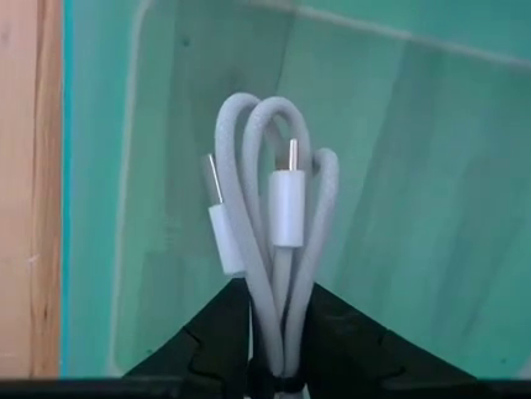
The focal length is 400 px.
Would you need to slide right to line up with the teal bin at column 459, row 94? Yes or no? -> yes
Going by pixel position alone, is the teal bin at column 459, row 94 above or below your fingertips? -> above
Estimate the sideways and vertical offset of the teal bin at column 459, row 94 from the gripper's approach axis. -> 8.5 cm right, then 5.0 cm up
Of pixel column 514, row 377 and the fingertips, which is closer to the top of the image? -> the fingertips
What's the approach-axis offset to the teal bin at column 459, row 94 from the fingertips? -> 8.3 cm
